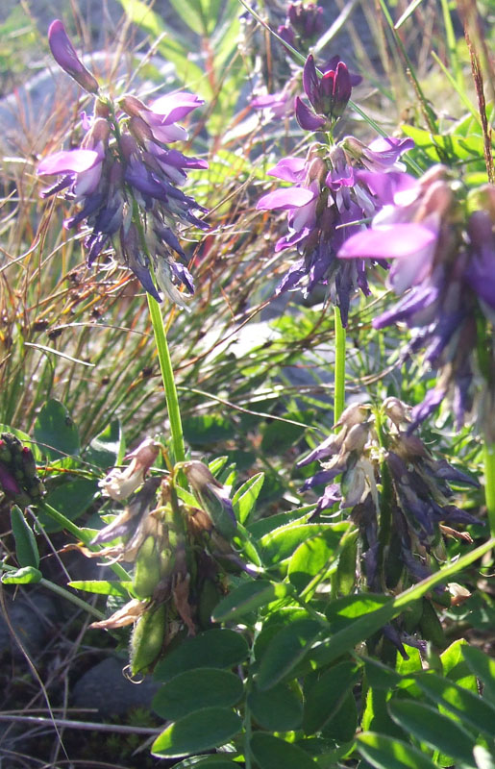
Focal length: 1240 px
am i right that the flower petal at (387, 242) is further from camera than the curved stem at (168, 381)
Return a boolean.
False
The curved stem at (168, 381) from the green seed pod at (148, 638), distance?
Approximately 0.059m
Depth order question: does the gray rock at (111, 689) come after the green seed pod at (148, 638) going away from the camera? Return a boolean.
True
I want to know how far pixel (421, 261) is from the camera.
Approximately 0.220m
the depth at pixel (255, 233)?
Approximately 0.449m
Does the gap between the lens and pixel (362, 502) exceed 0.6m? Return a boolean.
False
